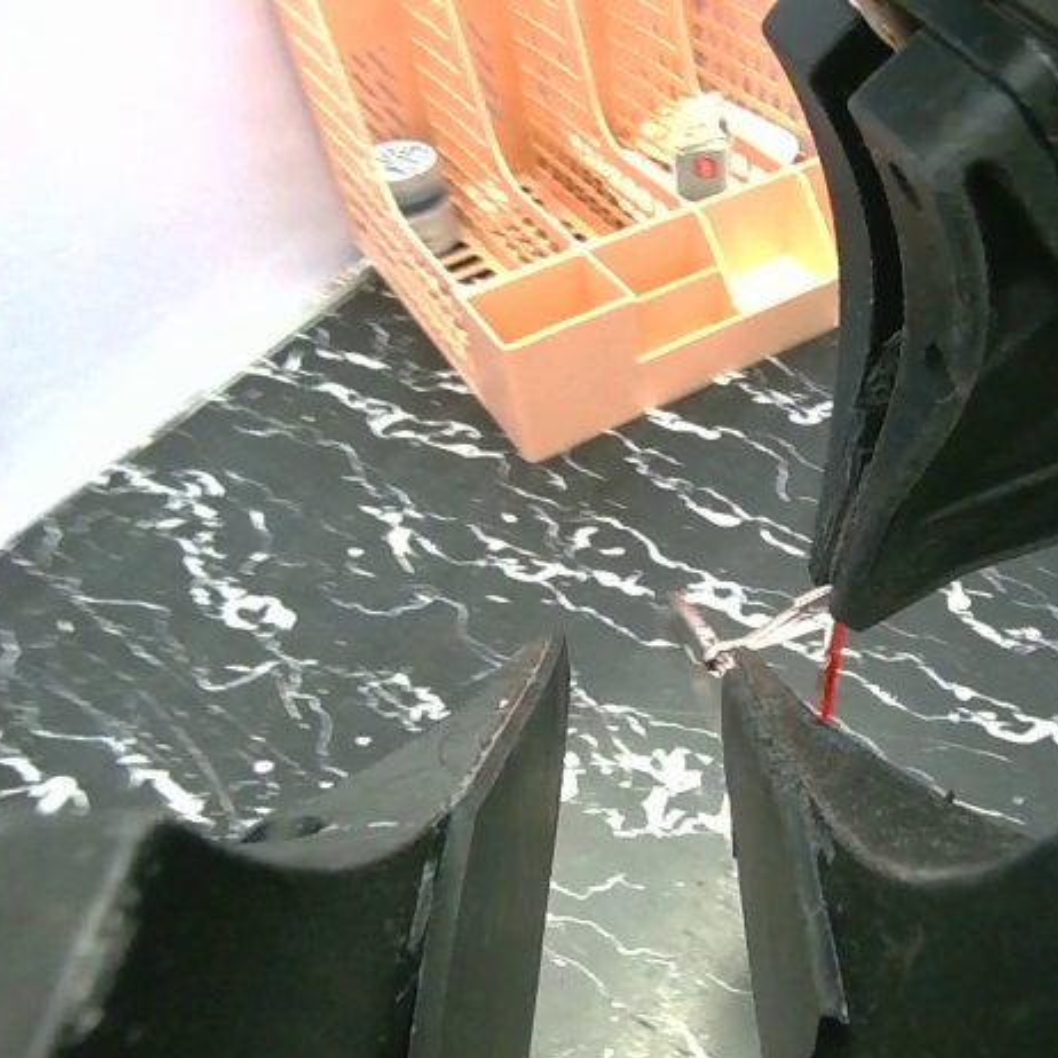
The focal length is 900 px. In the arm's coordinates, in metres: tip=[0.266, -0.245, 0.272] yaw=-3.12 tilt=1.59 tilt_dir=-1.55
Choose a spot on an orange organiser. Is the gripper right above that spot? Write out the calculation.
Orange organiser: at (594, 296)
Spot straight below the gripper: (681, 1048)
Offset right in the image ≈ -0.044 m
Offset up in the image ≈ 0.401 m
Image right, in the arm's axes = (cos(yaw), sin(yaw)) = (cos(-3.12), sin(-3.12)) = (-1.000, -0.022)
Image up, in the arm's axes = (-sin(yaw), cos(yaw)) = (0.022, -1.000)
Move = offset right * image right + offset up * image up = -0.044 * (-1.000, -0.022) + 0.401 * (0.022, -1.000) = (0.053, -0.400) m
Goal = tip + move = (0.266, -0.245) + (0.053, -0.400) = (0.319, -0.645) m
Distance to move = sqrt(0.053^2 + (-0.400)^2) = 0.403 m
Lined up (within 0.02 m)? 0.403 >= 0.02, so no
